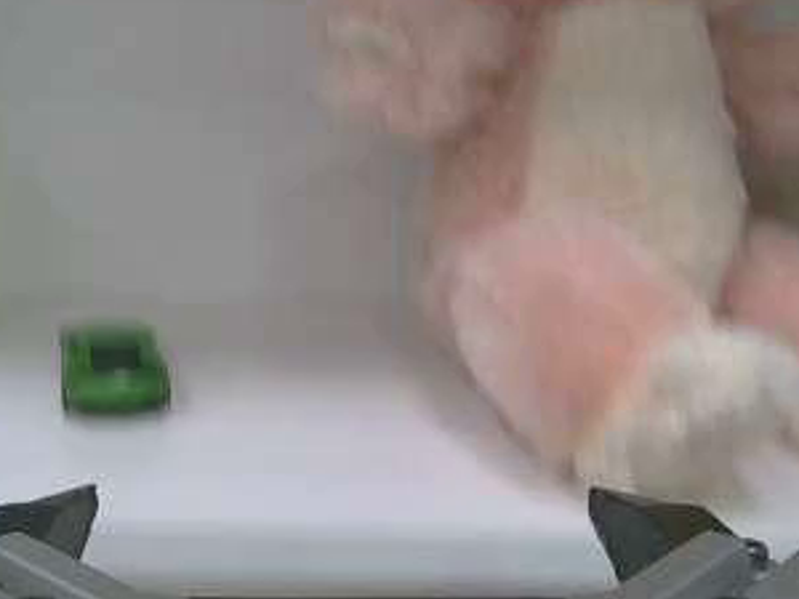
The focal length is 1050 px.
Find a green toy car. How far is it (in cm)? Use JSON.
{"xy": [113, 366], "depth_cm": 38.0}
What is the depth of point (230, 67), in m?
0.51
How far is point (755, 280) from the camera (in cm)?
37.1
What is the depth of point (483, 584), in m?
0.30
